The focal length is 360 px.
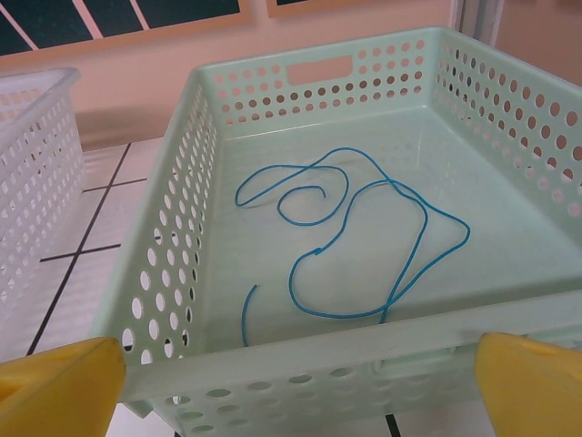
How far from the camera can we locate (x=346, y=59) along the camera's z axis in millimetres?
370

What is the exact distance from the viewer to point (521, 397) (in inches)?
2.98

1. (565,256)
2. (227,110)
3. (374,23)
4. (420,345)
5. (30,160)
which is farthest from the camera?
(374,23)

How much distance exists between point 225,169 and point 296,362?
26.7 cm

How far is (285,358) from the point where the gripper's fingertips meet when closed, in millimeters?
18

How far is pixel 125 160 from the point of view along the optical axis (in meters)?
0.404

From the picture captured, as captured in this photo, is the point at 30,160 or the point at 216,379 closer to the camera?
the point at 216,379

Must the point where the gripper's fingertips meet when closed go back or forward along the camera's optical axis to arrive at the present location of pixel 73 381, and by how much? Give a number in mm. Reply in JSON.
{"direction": "back", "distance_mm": 18}

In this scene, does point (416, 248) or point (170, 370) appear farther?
point (416, 248)

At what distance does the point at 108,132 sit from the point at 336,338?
1.505 feet

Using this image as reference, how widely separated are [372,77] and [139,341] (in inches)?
13.46

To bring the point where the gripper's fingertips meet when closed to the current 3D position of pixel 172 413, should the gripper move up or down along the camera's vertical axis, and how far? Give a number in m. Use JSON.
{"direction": "down", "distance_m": 0.038}

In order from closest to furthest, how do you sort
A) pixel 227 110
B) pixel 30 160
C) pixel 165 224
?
pixel 165 224, pixel 30 160, pixel 227 110

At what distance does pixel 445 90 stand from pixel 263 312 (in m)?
0.293

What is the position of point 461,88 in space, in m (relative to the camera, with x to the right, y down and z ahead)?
(0.160, -0.125, 0.334)

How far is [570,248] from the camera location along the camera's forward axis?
0.220m

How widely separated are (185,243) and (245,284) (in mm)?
47

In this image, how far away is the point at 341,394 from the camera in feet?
0.468

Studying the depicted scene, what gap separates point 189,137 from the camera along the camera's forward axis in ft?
0.901

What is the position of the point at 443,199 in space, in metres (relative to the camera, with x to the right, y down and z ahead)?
(0.116, -0.017, 0.273)

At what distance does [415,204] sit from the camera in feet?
0.898

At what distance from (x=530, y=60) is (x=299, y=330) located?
37.4cm

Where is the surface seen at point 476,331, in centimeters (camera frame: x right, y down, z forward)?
(5.6, 3.3, 10.8)

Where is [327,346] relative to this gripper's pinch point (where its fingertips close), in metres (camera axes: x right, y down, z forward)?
(0.009, 0.004, 0.017)

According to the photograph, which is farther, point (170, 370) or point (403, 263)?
point (403, 263)

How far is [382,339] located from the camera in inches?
4.31

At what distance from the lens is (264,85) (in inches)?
14.66
